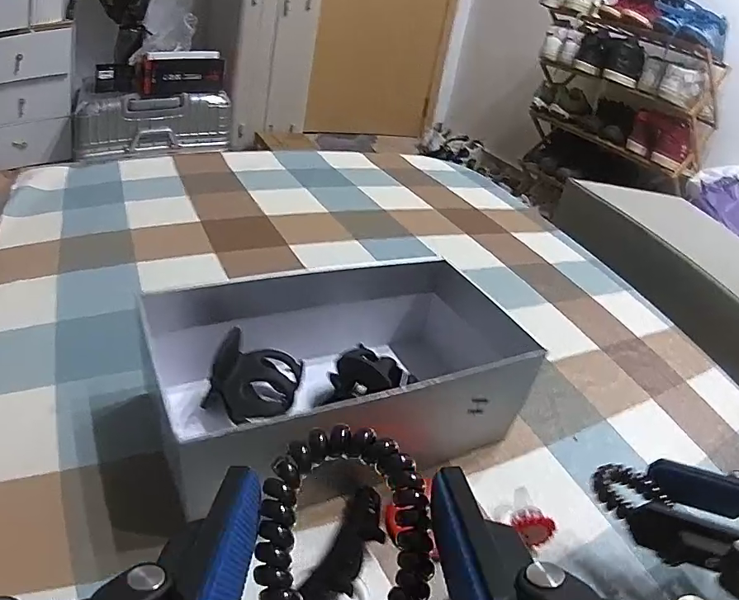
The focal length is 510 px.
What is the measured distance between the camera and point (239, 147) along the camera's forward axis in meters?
1.689

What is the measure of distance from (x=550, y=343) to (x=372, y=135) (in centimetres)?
231.5

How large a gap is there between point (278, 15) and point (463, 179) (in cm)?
120.5

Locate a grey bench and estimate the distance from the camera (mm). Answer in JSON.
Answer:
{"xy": [700, 262], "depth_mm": 495}

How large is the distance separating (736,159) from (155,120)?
1.792 meters

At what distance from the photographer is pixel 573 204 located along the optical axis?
643mm

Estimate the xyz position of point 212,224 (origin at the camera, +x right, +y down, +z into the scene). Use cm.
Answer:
(-13.8, -6.9, 43.6)

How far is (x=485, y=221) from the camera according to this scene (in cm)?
56.3

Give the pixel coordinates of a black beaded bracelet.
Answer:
[401, 509]

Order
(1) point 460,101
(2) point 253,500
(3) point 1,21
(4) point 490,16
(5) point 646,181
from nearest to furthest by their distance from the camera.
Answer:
(2) point 253,500 < (3) point 1,21 < (5) point 646,181 < (4) point 490,16 < (1) point 460,101

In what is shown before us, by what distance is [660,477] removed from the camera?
197mm

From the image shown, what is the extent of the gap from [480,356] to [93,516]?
8.72 inches

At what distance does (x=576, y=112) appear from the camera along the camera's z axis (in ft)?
5.301

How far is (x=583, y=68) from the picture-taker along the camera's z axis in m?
1.465

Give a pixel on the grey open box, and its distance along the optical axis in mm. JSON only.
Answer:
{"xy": [502, 406], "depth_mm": 252}

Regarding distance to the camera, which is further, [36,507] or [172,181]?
[172,181]

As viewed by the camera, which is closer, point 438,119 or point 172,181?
point 172,181

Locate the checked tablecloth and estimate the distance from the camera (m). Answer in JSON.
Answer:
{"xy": [13, 388], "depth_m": 0.234}

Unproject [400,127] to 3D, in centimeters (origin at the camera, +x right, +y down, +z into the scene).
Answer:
(16.5, -90.7, 256.3)

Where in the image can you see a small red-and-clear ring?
[529,518]

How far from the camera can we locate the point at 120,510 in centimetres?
19.2

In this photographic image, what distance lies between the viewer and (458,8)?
227.1 centimetres
